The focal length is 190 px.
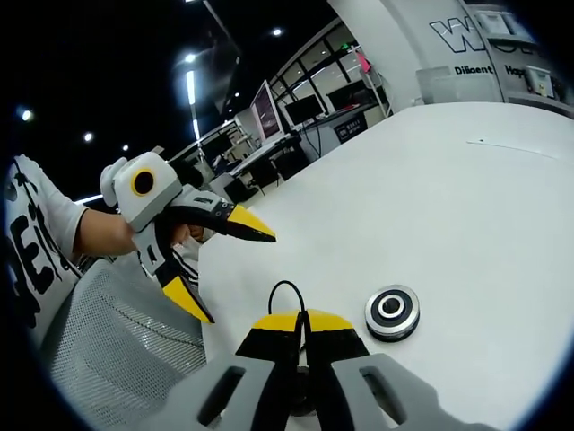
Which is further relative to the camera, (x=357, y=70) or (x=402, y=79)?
(x=357, y=70)

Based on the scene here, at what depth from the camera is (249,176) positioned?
3.666 meters

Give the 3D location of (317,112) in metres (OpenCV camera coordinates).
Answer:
(0.307, -1.539, 2.379)

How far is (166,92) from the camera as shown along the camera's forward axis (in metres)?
2.157

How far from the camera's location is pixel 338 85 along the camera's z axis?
9.480ft

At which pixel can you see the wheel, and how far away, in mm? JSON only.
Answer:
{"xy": [392, 311], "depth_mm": 113}

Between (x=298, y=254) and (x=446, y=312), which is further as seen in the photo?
(x=298, y=254)

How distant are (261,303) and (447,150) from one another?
0.422 meters

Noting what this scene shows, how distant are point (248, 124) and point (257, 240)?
16.230 ft

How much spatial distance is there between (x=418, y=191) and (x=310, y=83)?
4.181 metres

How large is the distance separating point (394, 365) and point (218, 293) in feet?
0.927

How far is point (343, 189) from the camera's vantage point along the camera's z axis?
0.355 metres

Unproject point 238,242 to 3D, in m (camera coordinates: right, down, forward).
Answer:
(-0.122, 0.046, 0.391)

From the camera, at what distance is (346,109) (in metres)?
2.011

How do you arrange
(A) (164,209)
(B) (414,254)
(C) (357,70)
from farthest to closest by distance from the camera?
1. (C) (357,70)
2. (A) (164,209)
3. (B) (414,254)

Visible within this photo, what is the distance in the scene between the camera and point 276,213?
41.6cm

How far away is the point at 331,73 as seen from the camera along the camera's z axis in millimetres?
2780

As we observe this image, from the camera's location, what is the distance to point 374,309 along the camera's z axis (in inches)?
4.84
